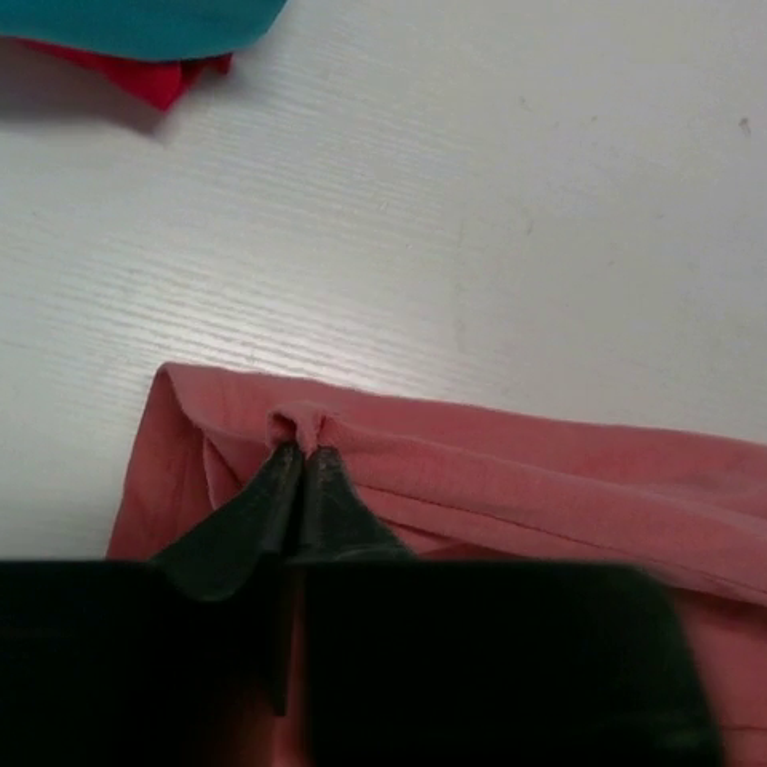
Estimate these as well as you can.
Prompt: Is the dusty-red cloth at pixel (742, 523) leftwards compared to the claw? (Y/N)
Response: N

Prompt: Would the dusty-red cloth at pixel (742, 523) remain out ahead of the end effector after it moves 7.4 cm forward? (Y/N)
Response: N

